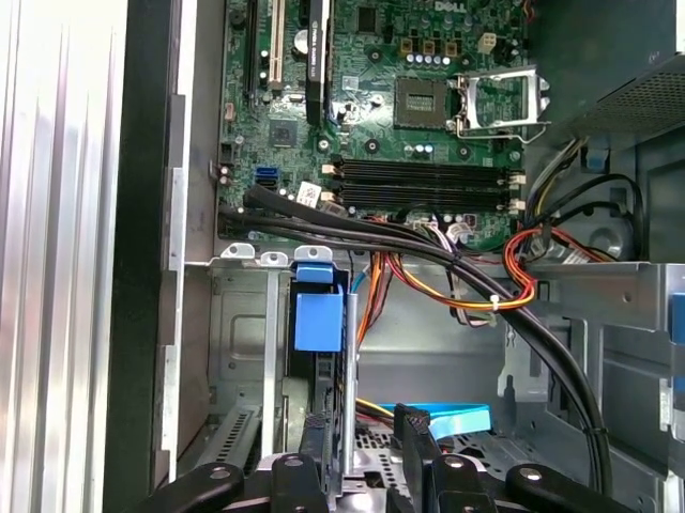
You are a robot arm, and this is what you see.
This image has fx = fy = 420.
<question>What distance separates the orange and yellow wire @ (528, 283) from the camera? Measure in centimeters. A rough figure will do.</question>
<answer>27 cm</answer>
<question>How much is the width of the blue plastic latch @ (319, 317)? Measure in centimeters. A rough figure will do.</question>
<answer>2 cm</answer>
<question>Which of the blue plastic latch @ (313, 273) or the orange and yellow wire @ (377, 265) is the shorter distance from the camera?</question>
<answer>the blue plastic latch</answer>
